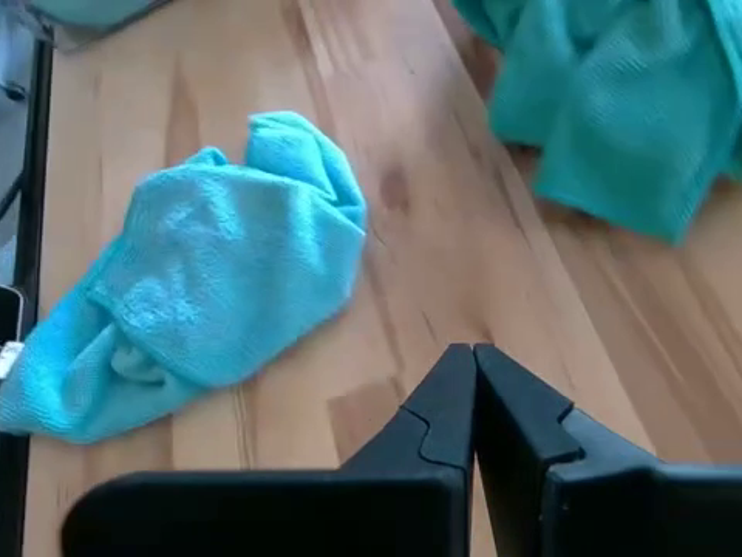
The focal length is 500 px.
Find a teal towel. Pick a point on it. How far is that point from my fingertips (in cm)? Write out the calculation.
Where the fingertips would meet: at (480, 366), depth ≈ 10.9 cm
Teal towel: at (223, 273), depth ≈ 25.0 cm
Forward = object depth − fingertip depth = 25.0 − 10.9 = 14.1 cm
Right of the fingertips ≈ -11.5 cm
Down from the fingertips ≈ -2.2 cm
Straight-line distance = √(forward² + right² + down²) = √(14.1² + (-11.5)² + (-2.2)²) = 18.3 cm
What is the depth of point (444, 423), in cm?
7.0
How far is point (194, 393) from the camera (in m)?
0.26
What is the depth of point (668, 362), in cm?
21.2
